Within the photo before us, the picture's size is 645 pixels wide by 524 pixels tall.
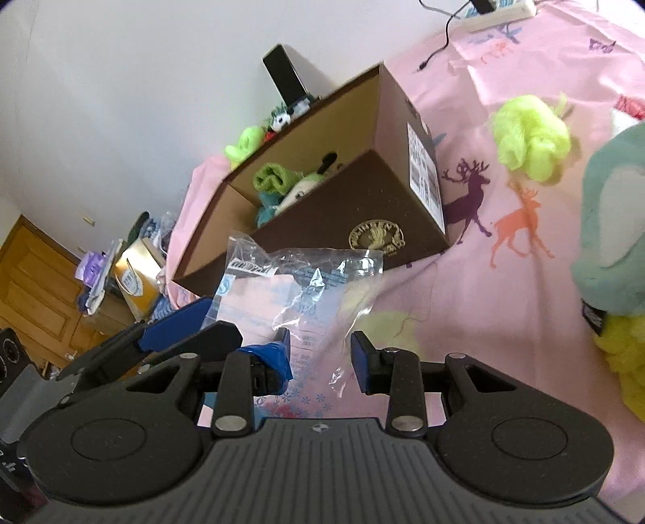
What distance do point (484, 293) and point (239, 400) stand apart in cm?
17.5

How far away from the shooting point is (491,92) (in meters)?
0.275

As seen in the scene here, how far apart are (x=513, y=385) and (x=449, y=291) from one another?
0.475ft

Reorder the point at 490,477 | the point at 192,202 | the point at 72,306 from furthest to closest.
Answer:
the point at 72,306 → the point at 192,202 → the point at 490,477

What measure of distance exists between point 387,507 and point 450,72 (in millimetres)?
508

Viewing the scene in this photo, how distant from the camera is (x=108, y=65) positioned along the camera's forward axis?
622mm

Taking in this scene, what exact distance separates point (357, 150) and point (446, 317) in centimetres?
26.8

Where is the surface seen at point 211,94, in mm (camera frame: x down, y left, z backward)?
(-482, 315, -720)

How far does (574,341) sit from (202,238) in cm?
43.2

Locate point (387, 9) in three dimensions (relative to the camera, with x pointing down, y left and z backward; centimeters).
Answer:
(-55.1, -14.2, -46.6)

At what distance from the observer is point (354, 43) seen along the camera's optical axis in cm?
55.4

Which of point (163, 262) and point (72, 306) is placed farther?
point (72, 306)

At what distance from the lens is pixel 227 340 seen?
129 mm

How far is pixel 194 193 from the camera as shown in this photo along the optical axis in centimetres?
85.5

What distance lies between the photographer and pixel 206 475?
0.040 meters

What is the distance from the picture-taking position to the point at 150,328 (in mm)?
157

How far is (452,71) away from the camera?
0.363 meters

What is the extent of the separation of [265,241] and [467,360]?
183 mm

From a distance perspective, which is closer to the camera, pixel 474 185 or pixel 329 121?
pixel 474 185

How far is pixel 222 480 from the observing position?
4.0 centimetres

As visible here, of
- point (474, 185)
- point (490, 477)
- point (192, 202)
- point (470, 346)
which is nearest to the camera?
point (490, 477)

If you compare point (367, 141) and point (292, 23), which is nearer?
point (367, 141)

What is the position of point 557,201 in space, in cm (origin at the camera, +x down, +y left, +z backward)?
(-4.5, -17.2, -16.6)
